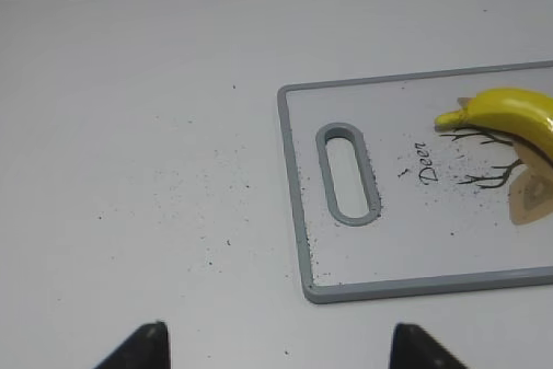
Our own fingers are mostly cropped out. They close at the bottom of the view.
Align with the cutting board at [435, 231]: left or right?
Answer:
I'm going with right.
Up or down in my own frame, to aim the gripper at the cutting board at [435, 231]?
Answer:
It's down.
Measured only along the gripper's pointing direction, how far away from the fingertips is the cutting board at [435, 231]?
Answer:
Looks like 26.6 cm.
